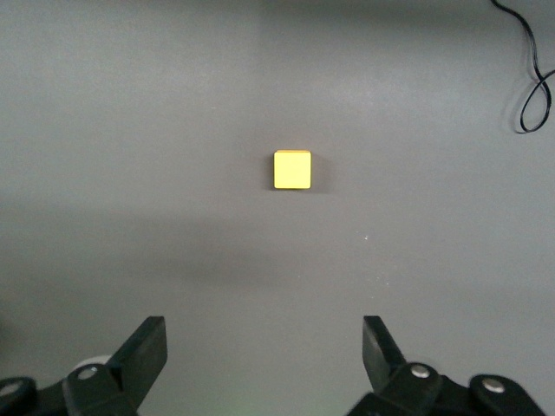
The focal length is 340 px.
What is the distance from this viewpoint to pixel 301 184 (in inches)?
18.50

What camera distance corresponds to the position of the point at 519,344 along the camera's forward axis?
1.862ft

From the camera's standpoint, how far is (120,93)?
50.6cm

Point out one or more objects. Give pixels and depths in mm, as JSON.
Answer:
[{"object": "block", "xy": [292, 170], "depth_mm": 465}]

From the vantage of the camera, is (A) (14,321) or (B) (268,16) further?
(A) (14,321)

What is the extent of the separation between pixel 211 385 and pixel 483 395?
61.8 centimetres

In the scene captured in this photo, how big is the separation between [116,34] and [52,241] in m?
0.35

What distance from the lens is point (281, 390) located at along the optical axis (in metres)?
0.61

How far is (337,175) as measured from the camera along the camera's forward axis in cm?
51.9

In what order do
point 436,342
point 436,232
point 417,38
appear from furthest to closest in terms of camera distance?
point 436,342, point 436,232, point 417,38

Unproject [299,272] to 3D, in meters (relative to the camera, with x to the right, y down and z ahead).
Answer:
(0.033, 0.105, 0.557)

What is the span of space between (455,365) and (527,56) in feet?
1.65

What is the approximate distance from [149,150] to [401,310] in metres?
0.49

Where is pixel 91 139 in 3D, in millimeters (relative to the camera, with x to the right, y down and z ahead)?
(-297, -109, 525)

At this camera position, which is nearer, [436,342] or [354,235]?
[354,235]

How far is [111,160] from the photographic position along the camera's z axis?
1.740ft

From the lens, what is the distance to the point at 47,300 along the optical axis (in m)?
0.59

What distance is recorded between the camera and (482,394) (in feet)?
0.30
